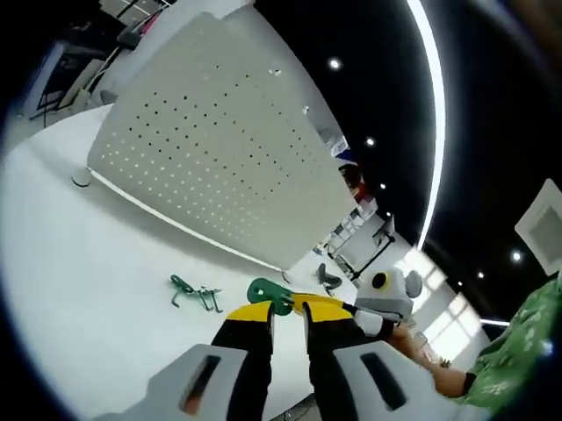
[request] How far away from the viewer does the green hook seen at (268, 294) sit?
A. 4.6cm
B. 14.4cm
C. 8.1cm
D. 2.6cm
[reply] B
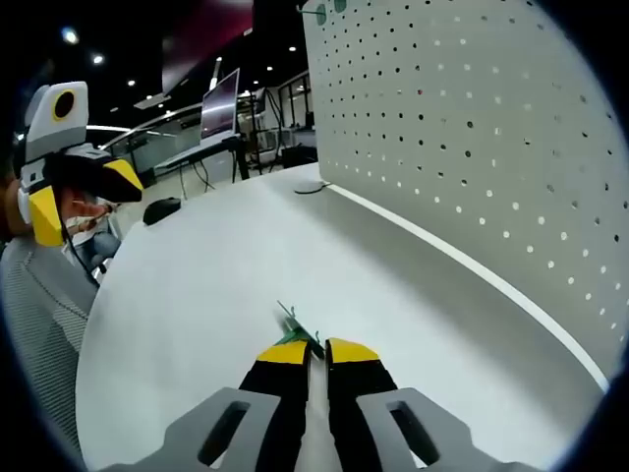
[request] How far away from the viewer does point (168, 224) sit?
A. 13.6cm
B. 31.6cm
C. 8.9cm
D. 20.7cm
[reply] B
